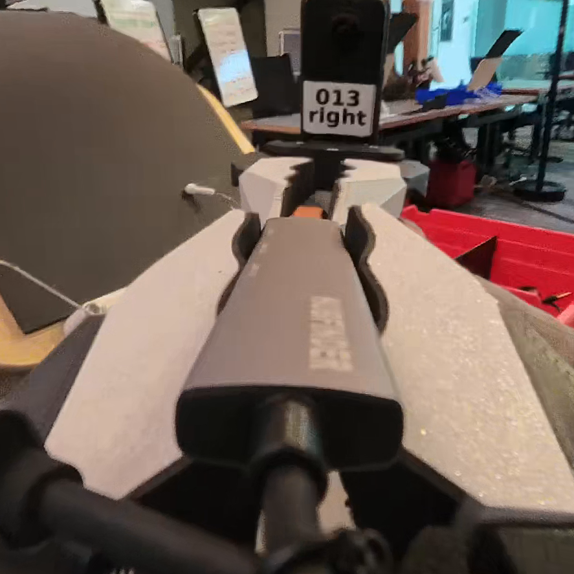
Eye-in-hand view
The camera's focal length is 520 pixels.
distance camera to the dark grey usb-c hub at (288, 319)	7 cm
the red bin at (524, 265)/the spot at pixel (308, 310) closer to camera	the spot at pixel (308, 310)
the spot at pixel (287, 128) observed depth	271 cm
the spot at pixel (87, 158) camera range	45 cm
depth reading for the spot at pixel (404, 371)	8 cm
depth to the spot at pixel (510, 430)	7 cm
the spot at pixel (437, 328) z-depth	9 cm
